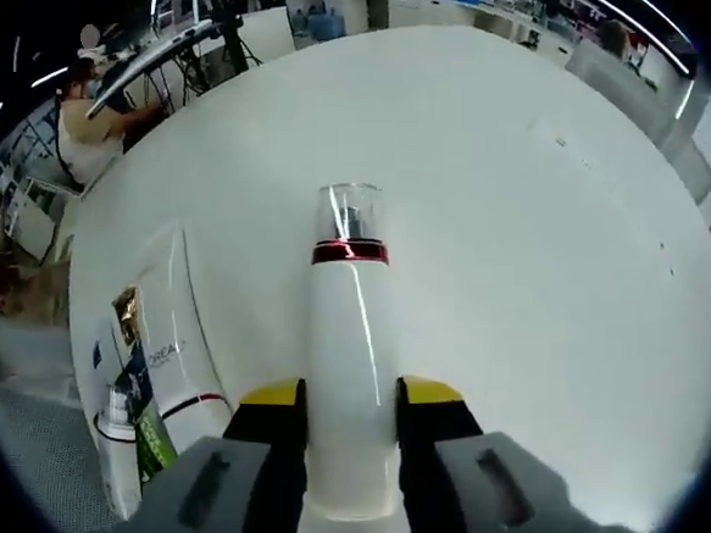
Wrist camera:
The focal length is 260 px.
In this image, the depth of the white table at pixel x=553, y=218 is roughly 0.160 m.
Relative to the camera, the white bottle at pixel x=350, y=317 sits at a depth of 0.102 m.
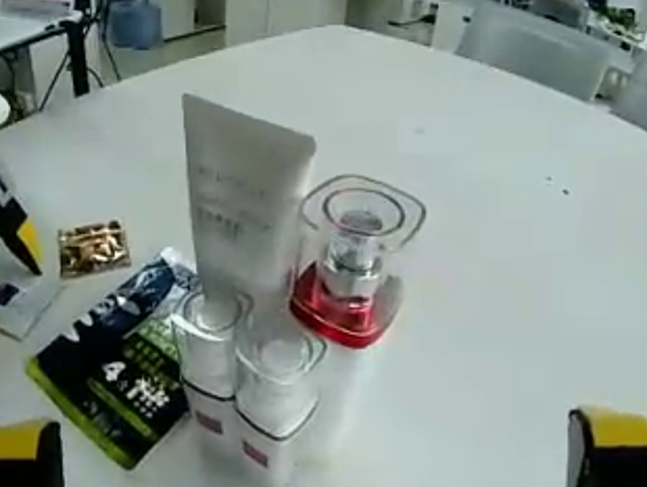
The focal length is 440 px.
In this image, the depth of the tall white tube at pixel x=241, y=203 is roughly 0.159 m.
Relative to the camera, the surface at x=451, y=295 sits at a depth of 0.354 m.
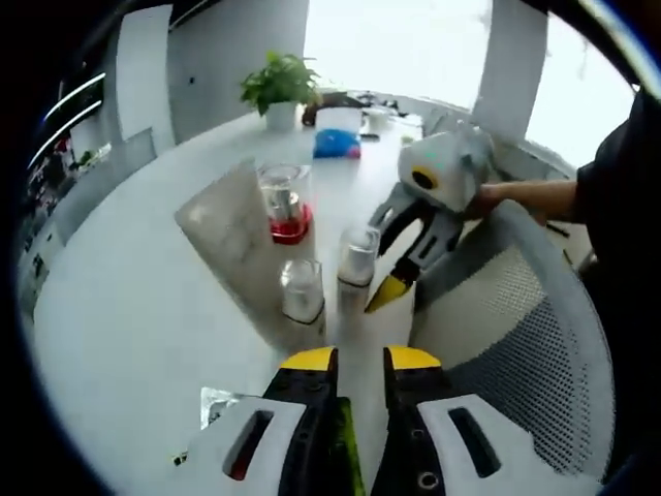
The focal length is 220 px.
In this image, the depth of the pale flat pouch at pixel x=222, y=222 is roughly 0.089 m.
Relative to the camera, the surface at x=500, y=216 sits at a depth of 0.191 m.
